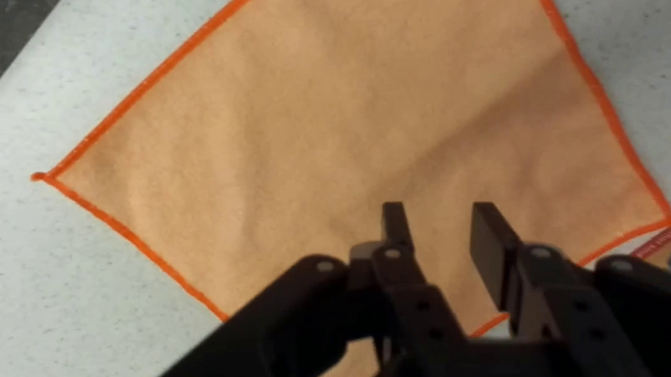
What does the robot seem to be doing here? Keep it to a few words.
Handling or folding a cloth
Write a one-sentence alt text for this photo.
A black gripper hovers over a cloth spread out on a pale speckled surface.
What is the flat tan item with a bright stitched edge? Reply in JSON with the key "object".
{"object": "cloth"}
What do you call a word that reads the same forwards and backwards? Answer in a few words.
A palindrome
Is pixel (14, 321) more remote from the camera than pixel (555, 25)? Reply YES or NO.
YES
